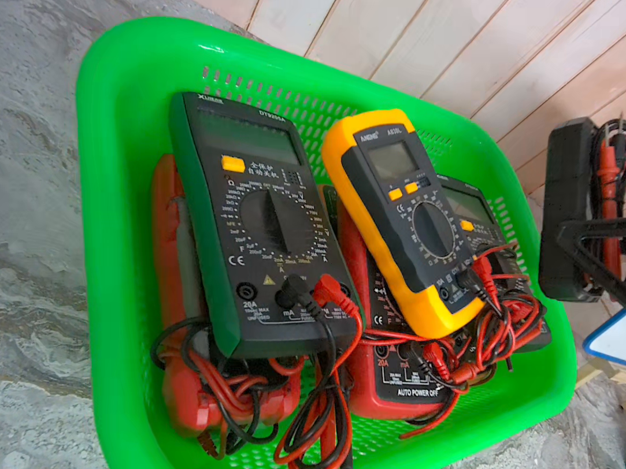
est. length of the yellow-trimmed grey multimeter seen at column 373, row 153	0.14m
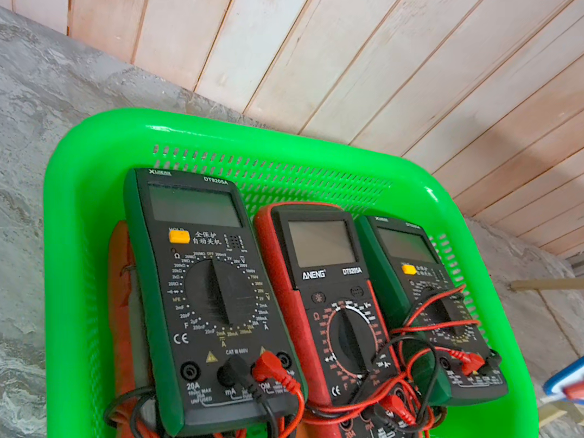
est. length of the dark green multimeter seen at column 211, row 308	0.16m
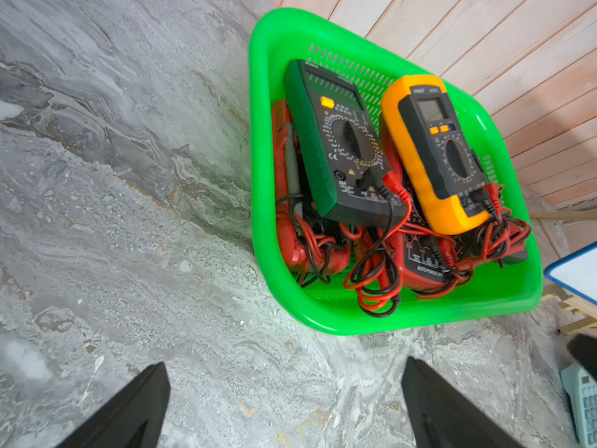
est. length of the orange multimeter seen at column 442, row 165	0.14m
